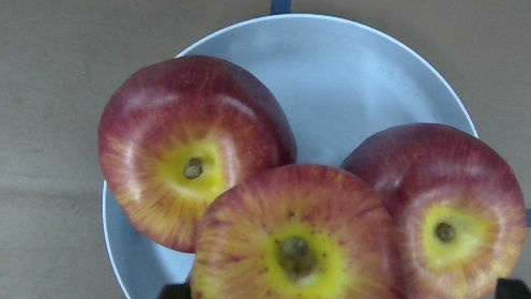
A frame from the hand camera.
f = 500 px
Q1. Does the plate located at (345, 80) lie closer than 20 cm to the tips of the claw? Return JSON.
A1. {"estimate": true}

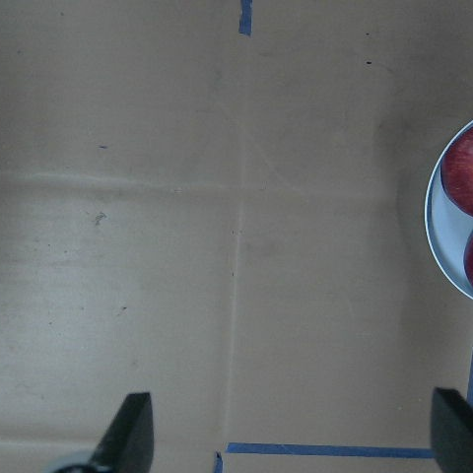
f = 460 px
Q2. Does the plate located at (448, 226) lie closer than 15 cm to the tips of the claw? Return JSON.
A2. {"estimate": false}

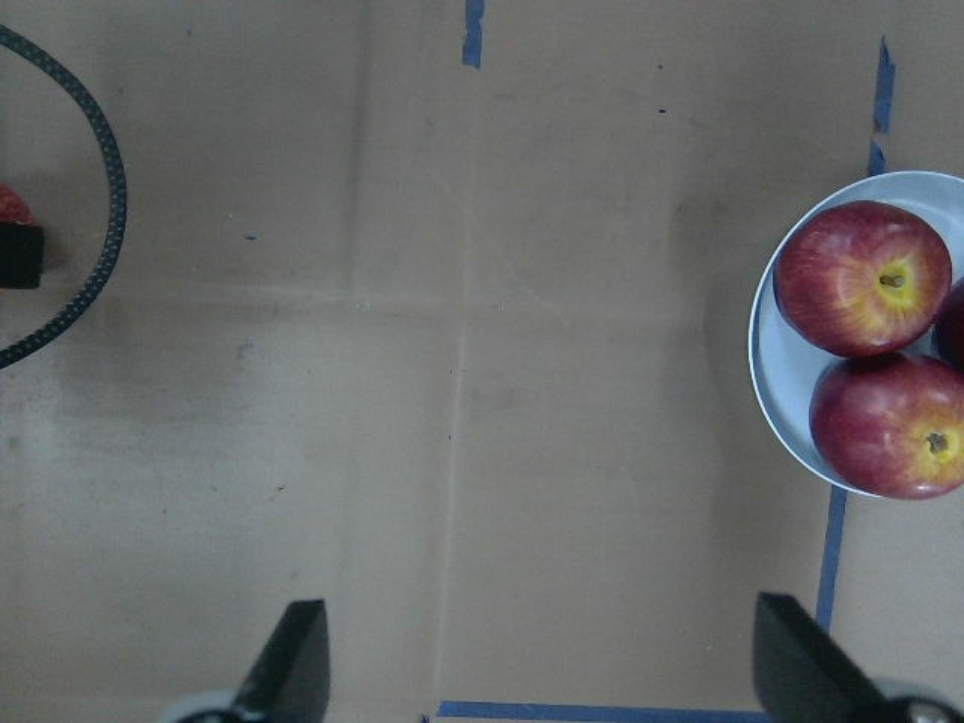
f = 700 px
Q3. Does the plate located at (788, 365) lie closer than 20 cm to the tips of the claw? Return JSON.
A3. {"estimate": false}

